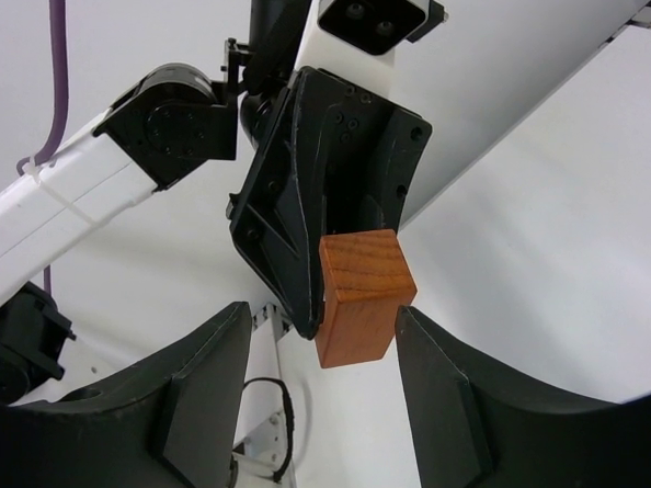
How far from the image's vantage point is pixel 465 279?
1.750 ft

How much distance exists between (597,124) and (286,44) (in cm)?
43.2

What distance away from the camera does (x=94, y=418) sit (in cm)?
5.2

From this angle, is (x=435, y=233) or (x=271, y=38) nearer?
(x=271, y=38)

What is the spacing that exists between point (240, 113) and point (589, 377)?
0.371m

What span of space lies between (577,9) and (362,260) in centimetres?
68.8

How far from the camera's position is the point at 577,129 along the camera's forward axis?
529 mm

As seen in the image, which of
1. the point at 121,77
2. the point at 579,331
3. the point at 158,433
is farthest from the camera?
the point at 121,77

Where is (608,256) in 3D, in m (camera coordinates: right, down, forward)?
(0.280, 0.012, 0.421)

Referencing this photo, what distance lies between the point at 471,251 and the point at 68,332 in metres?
0.457

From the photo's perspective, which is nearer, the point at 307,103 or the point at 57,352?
the point at 307,103

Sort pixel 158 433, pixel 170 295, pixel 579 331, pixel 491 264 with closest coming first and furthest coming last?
pixel 158 433 < pixel 579 331 < pixel 491 264 < pixel 170 295

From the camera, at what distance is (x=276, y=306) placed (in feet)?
2.753

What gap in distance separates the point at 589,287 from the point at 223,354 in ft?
1.381

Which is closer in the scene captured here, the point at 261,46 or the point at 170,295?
the point at 261,46

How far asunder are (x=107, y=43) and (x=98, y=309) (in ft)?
1.577

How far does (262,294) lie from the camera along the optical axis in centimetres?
84.0

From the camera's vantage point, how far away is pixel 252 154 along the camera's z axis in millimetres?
670

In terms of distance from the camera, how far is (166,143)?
0.920 feet

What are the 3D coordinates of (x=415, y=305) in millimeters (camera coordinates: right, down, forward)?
(120, 81, 570)

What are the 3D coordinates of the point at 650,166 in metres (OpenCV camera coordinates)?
(0.334, -0.080, 0.438)

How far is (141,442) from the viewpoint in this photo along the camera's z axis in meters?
0.063

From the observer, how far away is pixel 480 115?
702mm
